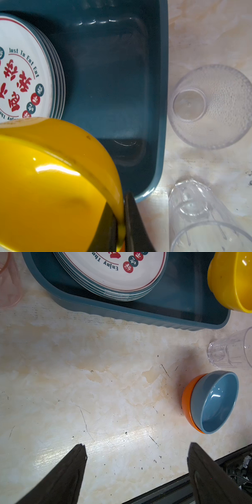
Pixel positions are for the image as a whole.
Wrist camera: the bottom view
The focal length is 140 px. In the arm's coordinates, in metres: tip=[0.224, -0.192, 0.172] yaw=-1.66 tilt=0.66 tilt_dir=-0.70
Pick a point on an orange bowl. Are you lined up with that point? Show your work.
Orange bowl: pixel (186, 400)
Spot straight below the gripper: (95, 409)
Error right in the picture ≈ 0.164 m
Error up in the picture ≈ 0.012 m
Picture right, in the arm's axes = (cos(yaw), sin(yaw)) = (cos(-1.66), sin(-1.66)) = (-0.089, -0.996)
Picture up, in the arm's axes = (-sin(yaw), cos(yaw)) = (0.996, -0.089)
Move = error right × picture right + error up × picture up = 0.164 × (-0.089, -0.996) + 0.012 × (0.996, -0.089) = (-0.003, -0.164) m
Target = tip + move = (0.224, -0.192) + (-0.003, -0.164) = (0.221, -0.356) m
Distance to move = √((-0.003)² + (-0.164)²) = 0.164 m
Lined up (within 0.02 m)? 0.164 ≥ 0.02, so no
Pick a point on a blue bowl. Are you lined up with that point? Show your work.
Blue bowl: pixel (217, 402)
Spot straight below the gripper: (95, 409)
Error right in the picture ≈ 0.254 m
Error up in the picture ≈ 0.002 m
Picture right, in the arm's axes = (cos(yaw), sin(yaw)) = (cos(-1.66), sin(-1.66)) = (-0.089, -0.996)
Picture up, in the arm's axes = (-sin(yaw), cos(yaw)) = (0.996, -0.089)
Move = error right × picture right + error up × picture up = 0.254 × (-0.089, -0.996) + 0.002 × (0.996, -0.089) = (-0.021, -0.253) m
Target = tip + move = (0.224, -0.192) + (-0.021, -0.253) = (0.203, -0.445) m
Distance to move = √((-0.021)² + (-0.253)²) = 0.254 m
Lined up (within 0.02 m)? 0.254 ≥ 0.02, so no
